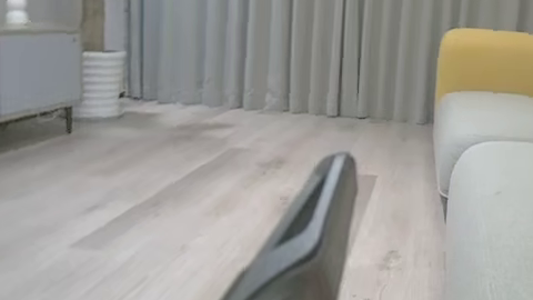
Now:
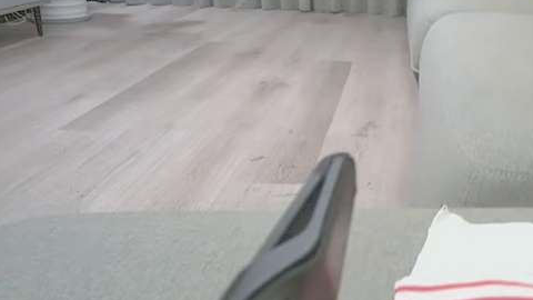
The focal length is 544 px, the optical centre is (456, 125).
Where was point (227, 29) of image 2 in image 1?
[253, 134]
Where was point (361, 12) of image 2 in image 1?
[387, 119]
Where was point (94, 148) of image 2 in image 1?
[102, 272]
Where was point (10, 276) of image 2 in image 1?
out of view
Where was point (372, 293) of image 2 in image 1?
out of view
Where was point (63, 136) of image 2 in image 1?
[72, 254]
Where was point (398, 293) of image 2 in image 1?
out of view
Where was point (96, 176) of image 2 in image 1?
out of view
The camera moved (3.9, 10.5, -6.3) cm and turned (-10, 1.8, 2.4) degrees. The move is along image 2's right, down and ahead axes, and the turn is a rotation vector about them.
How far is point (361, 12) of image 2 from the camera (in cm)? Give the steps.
Match in image 1: (387, 119)
Lens distortion: small
Corrected for the turn = (387, 119) rotated by (10, -1.8, -2.4) degrees = (366, 26)
Parallax in y = 26 - 12 = 14 px
Pixels from centre = 26 - 125 = -99 px
Depth = (focal length × move down - pixels from centre × move ahead) / parallax = (544 × 10.5 - (-99) × (-6.3)) / 14 = (5712 - 623.7) / 14 = 5088.3 / 14 = 363.4 cm
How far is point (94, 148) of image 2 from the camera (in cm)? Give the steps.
Match in image 1: (102, 272)
Lens distortion: too large to triangulate
Depth ≈ 135.3 cm
